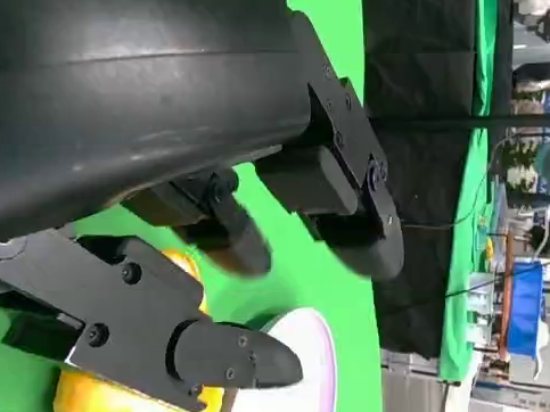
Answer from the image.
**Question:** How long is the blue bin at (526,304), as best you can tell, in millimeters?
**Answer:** 245mm, roughly.

